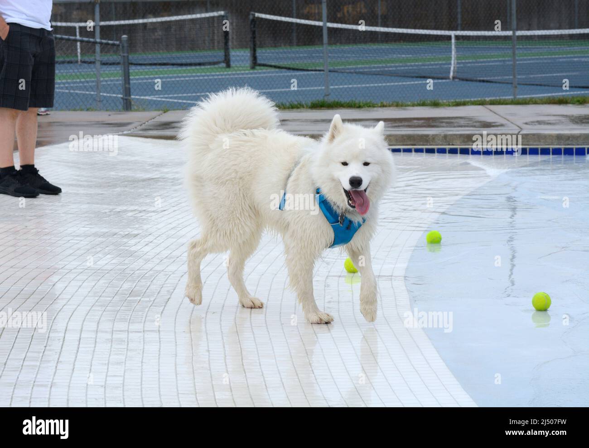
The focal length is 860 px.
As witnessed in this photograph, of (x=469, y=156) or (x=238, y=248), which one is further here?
(x=469, y=156)

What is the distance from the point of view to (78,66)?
80.4 ft

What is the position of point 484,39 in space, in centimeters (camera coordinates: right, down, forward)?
(646, -627, 2933)

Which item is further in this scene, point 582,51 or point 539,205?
point 582,51

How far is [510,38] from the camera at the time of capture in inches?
1187

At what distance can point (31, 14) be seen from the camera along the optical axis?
7.87 meters

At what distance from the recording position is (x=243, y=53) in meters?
27.9

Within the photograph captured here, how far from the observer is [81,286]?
5.47 meters

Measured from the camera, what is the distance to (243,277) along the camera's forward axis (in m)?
5.67

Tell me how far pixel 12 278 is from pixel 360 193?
2.49 meters

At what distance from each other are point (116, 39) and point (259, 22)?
5.02 meters

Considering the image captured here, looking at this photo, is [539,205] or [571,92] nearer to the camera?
[539,205]

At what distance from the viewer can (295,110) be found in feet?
46.5

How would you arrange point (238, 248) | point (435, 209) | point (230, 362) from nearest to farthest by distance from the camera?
1. point (230, 362)
2. point (238, 248)
3. point (435, 209)

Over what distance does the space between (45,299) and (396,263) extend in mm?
2392

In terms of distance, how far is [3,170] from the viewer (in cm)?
823

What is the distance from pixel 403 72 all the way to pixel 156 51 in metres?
9.13

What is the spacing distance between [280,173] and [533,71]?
18.3 meters

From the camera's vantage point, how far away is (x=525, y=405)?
12.2 ft

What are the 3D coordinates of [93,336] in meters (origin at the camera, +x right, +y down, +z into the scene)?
(-1.06, 0.59, 4.54)

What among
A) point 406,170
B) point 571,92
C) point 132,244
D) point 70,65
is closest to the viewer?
point 132,244

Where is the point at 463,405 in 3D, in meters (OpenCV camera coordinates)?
(0.71, 0.76, 3.62)
